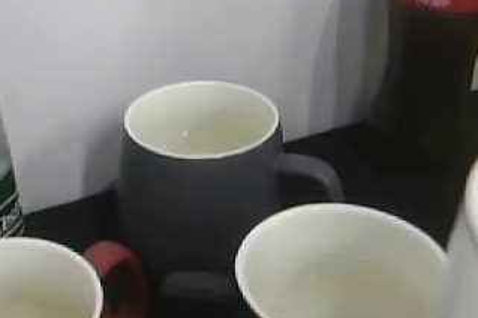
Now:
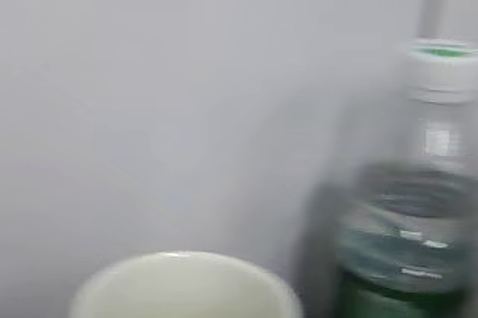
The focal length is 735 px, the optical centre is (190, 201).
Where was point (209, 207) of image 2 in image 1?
out of view
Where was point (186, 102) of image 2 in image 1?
out of view
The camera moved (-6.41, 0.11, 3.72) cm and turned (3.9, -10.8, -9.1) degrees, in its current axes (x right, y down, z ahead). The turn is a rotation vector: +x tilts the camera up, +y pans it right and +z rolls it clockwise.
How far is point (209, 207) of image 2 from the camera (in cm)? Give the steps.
Match in image 1: out of view, so can't triangulate
Estimated depth: about 41.0 cm
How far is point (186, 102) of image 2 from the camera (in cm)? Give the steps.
Match in image 1: out of view, so can't triangulate
Estimated depth: about 38.0 cm
